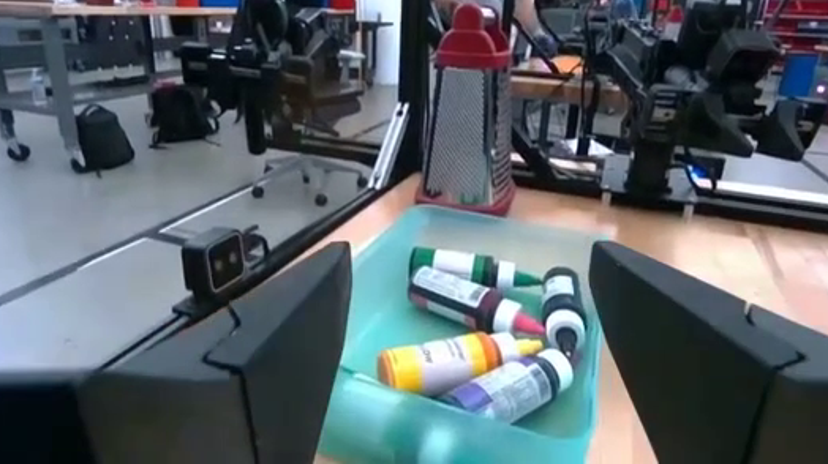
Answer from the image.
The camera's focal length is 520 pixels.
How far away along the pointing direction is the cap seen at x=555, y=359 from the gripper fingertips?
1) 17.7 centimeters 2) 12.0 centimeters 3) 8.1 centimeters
1)
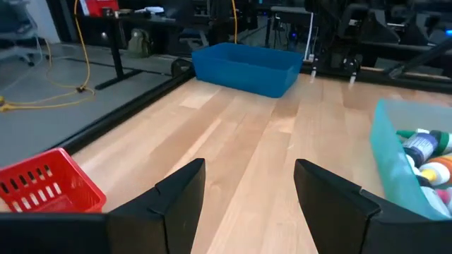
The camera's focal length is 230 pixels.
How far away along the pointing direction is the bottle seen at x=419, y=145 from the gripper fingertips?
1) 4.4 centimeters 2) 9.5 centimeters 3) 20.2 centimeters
3)
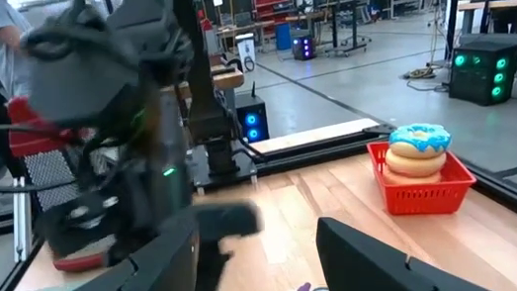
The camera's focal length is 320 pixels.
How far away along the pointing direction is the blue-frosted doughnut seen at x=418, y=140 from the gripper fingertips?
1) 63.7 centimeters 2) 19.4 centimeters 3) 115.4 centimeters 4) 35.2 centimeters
4)
